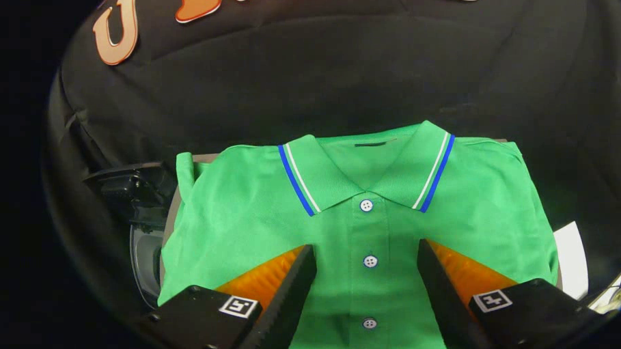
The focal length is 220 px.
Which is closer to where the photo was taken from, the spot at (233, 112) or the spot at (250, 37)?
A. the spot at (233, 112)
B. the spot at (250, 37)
B
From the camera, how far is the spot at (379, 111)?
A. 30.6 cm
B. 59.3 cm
B
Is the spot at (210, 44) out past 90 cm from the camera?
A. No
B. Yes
A
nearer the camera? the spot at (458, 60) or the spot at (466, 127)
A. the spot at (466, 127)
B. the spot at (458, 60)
B
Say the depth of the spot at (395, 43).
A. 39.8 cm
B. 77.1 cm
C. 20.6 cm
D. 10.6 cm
A
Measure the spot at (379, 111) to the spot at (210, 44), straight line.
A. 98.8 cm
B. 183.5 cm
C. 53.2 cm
C
